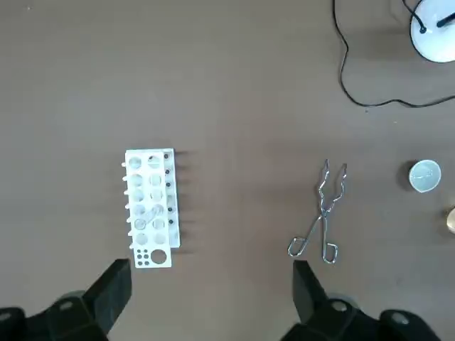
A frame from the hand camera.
Operator: fingertips to the test-tube rack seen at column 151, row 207 under 900 millimetres?
Options: No | Yes
Robot: Yes
